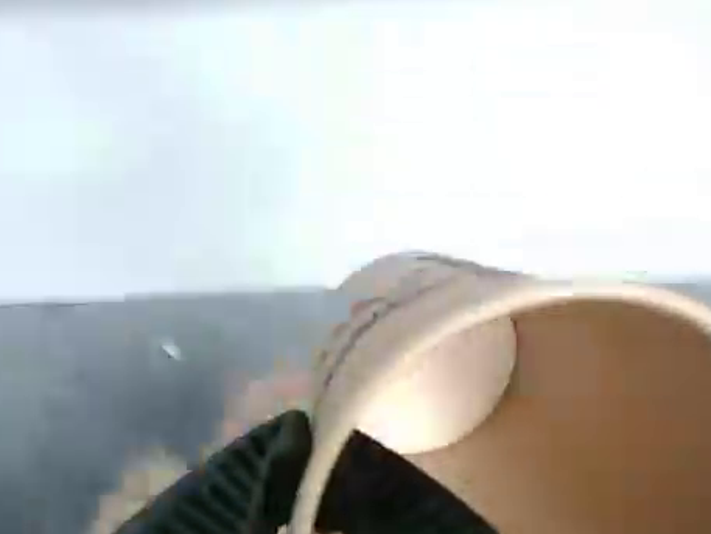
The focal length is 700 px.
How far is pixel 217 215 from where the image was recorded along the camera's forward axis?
17.59 inches

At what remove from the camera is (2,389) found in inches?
17.30

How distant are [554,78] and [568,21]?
0.032m

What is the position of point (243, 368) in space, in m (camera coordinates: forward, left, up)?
(0.438, 0.070, -0.063)

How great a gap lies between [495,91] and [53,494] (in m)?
0.329

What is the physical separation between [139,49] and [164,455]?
0.222 m

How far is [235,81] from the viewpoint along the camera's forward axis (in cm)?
37.4

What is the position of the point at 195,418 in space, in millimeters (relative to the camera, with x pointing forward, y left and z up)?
(418, 96, -90)

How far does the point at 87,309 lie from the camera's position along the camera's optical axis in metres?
0.475

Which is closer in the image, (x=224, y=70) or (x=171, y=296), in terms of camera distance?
(x=224, y=70)

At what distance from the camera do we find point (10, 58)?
1.198 ft

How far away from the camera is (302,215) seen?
1.462 feet

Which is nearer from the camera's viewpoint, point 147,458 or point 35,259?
point 147,458

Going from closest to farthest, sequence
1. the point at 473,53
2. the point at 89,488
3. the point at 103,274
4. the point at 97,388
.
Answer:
the point at 473,53
the point at 89,488
the point at 97,388
the point at 103,274

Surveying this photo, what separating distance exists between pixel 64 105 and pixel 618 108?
298 mm

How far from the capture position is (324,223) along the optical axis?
450mm

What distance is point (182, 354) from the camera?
44.7cm

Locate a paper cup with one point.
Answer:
(584, 435)
